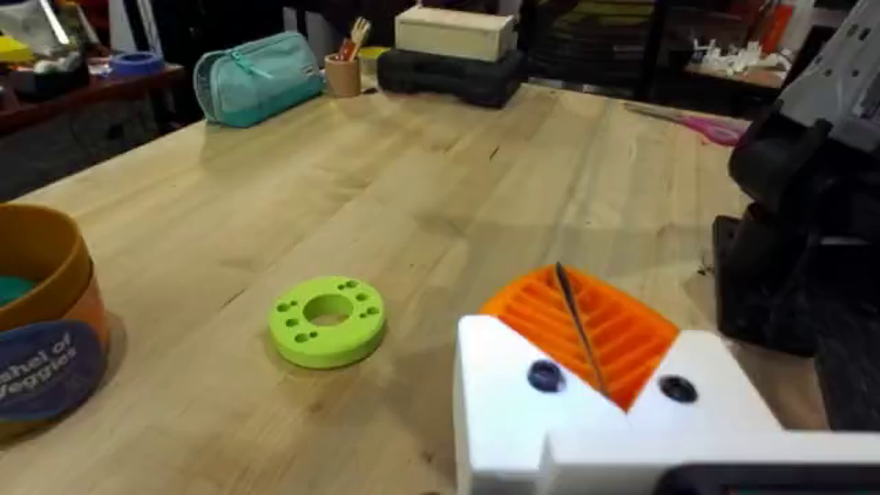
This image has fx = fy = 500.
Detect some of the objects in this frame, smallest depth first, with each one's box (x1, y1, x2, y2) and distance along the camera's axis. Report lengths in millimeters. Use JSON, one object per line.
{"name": "brown round container", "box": [0, 205, 92, 331], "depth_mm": 358}
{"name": "green plastic ring", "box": [268, 276, 385, 368], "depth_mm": 406}
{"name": "teal pencil case", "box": [194, 32, 323, 128], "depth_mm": 721}
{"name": "pink scissors", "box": [624, 103, 745, 146], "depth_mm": 797}
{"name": "black case", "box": [377, 50, 525, 109], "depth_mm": 835}
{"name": "wooden cup", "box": [324, 54, 362, 98], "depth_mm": 838}
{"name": "black case", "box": [8, 62, 91, 103], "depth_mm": 1038}
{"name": "blue tape roll", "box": [110, 52, 165, 77], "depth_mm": 1224}

